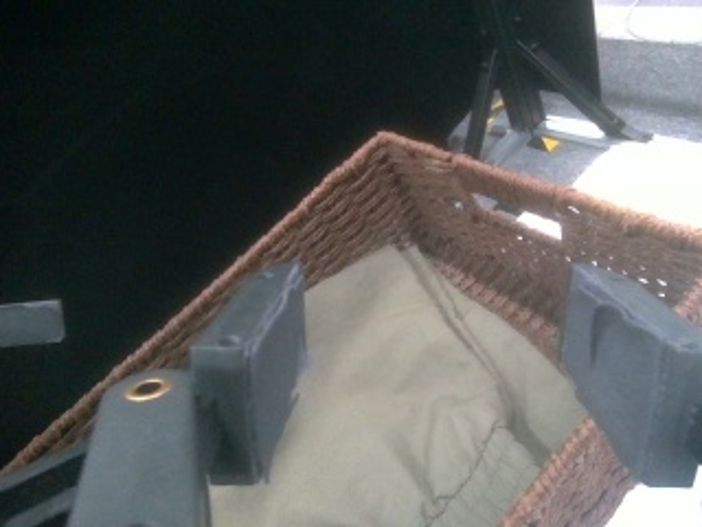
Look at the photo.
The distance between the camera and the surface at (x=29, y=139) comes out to 85.1 centimetres.
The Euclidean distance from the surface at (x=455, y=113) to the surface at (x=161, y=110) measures 78.8 centimetres.
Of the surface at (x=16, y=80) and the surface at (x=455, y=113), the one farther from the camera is the surface at (x=455, y=113).
